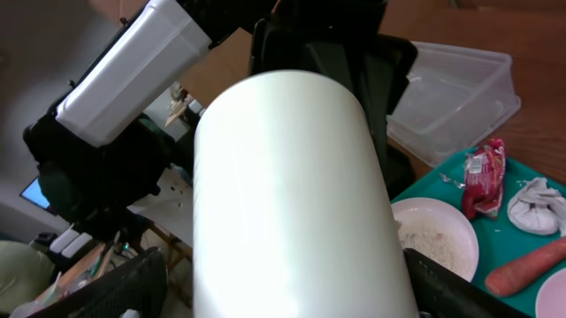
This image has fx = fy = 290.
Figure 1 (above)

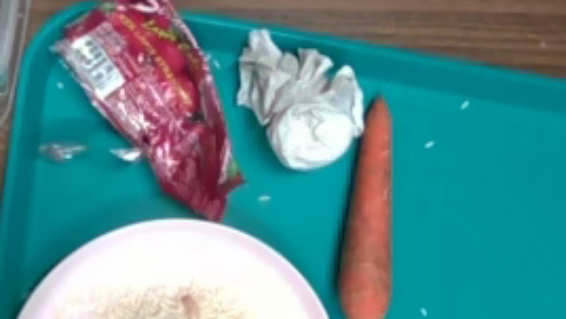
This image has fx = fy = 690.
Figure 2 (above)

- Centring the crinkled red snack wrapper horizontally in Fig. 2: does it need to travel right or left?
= right
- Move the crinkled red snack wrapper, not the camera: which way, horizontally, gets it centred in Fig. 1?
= left
